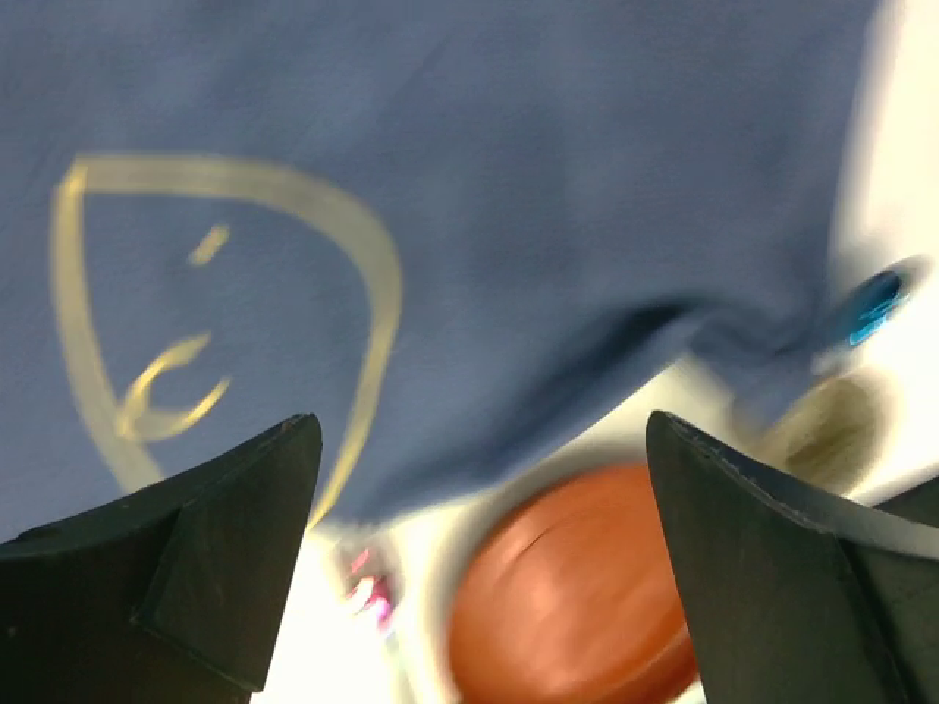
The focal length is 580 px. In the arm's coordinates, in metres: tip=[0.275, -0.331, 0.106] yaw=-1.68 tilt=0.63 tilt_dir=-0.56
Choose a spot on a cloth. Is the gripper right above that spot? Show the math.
Cloth: pixel (484, 176)
Going straight down, the gripper lands at: (416, 336)
Offset right in the image: about 0.028 m
Offset up in the image: about 0.061 m
Image right, in the arm's axes = (cos(yaw), sin(yaw)) = (cos(-1.68), sin(-1.68)) = (-0.109, -0.994)
Image up, in the arm's axes = (-sin(yaw), cos(yaw)) = (0.994, -0.109)
Move = offset right * image right + offset up * image up = 0.028 * (-0.109, -0.994) + 0.061 * (0.994, -0.109) = (0.058, -0.034) m
Goal = tip + move = (0.275, -0.331) + (0.058, -0.034) = (0.333, -0.365) m
Distance to move = sqrt(0.058^2 + (-0.034)^2) = 0.067 m
Lined up (within 0.02 m)? 0.067 >= 0.02, so no
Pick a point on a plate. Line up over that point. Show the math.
Plate: pixel (572, 602)
Going straight down, the gripper lands at: (416, 336)
Offset right in the image: about 0.078 m
Offset up in the image: about -0.156 m
Image right, in the arm's axes = (cos(yaw), sin(yaw)) = (cos(-1.68), sin(-1.68)) = (-0.109, -0.994)
Image up, in the arm's axes = (-sin(yaw), cos(yaw)) = (0.994, -0.109)
Move = offset right * image right + offset up * image up = 0.078 * (-0.109, -0.994) + (-0.156) * (0.994, -0.109) = (-0.164, -0.061) m
Goal = tip + move = (0.275, -0.331) + (-0.164, -0.061) = (0.111, -0.392) m
Distance to move = sqrt((-0.164)^2 + (-0.061)^2) = 0.175 m
Lined up before the move (within 0.02 m)? 0.175 >= 0.02, so no
